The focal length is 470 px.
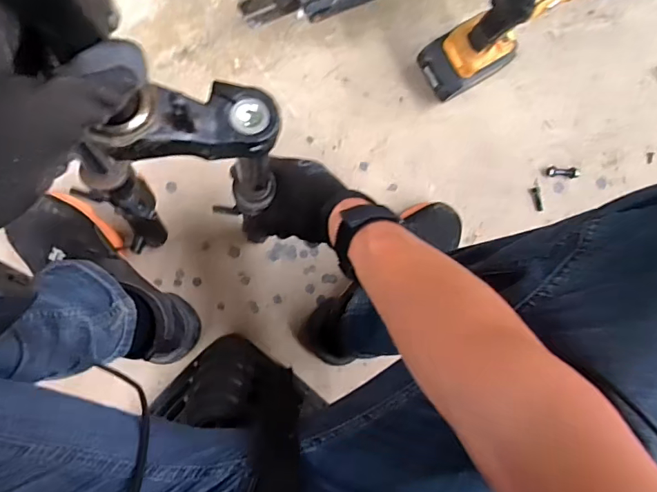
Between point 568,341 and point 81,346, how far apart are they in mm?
415

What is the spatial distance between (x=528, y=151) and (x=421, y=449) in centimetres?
55.3

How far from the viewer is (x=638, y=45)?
75.0cm

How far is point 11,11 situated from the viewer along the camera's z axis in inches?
7.10

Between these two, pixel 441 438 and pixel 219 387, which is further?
pixel 219 387

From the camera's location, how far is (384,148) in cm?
68.8

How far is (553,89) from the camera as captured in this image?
0.73 meters

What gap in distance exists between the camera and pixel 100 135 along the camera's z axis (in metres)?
0.27

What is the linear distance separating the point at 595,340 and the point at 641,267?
54 millimetres

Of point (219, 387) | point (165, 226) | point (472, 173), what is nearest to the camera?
point (219, 387)

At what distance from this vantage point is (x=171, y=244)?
2.105ft

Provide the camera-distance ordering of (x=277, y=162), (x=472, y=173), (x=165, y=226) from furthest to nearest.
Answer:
(x=472, y=173), (x=165, y=226), (x=277, y=162)

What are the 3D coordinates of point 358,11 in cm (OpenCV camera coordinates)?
(4.4, -34.4, 68.6)

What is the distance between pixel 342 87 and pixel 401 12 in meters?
0.14

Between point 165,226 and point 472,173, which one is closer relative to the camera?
point 165,226

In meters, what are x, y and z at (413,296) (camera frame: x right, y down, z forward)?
(0.056, 0.033, 0.303)

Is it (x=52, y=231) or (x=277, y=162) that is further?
(x=52, y=231)

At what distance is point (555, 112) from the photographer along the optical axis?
730mm

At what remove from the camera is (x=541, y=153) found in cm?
72.2

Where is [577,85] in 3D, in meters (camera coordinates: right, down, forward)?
(0.402, -0.259, 0.744)

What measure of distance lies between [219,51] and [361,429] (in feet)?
1.79

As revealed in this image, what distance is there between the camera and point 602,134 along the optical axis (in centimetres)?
74.4

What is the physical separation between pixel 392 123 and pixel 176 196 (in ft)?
1.07
